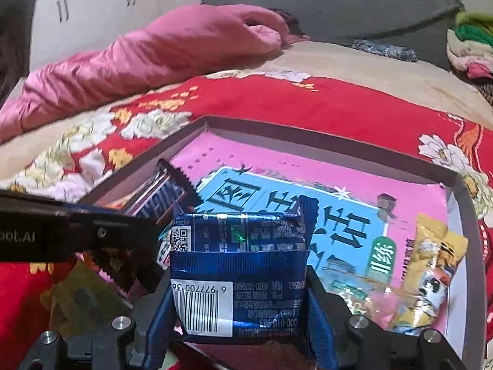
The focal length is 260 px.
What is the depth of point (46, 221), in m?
0.074
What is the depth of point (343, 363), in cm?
6.1
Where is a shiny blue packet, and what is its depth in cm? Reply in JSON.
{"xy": [235, 289], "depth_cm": 9.2}
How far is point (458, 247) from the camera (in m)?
0.108
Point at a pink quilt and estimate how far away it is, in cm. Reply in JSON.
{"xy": [195, 40], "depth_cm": 63.3}
